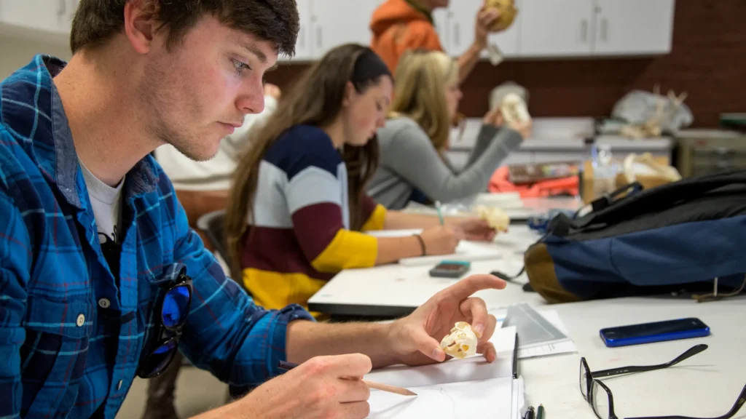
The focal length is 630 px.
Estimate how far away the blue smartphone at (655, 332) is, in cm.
100.1
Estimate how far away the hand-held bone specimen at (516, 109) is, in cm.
299.2
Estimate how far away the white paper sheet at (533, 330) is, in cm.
97.5
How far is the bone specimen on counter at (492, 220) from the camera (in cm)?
182.9
